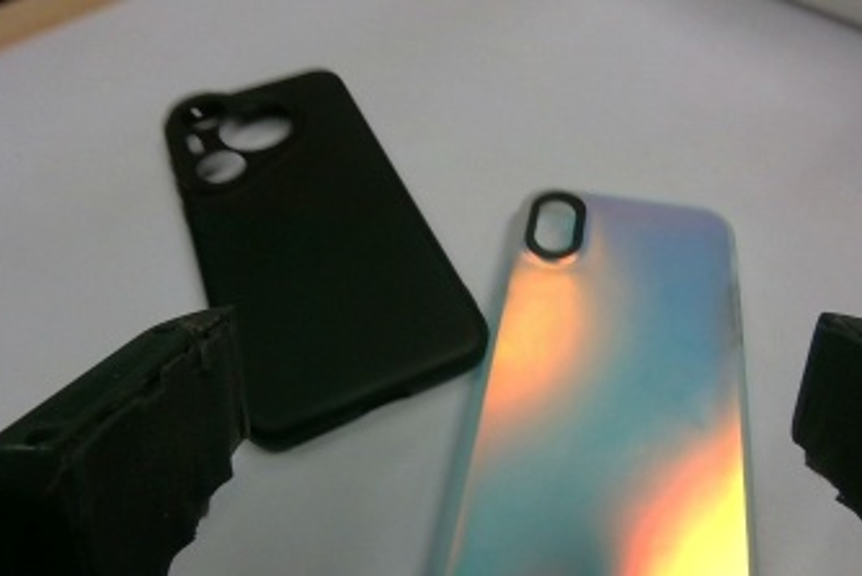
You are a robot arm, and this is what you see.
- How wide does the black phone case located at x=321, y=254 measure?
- about 8 centimetres
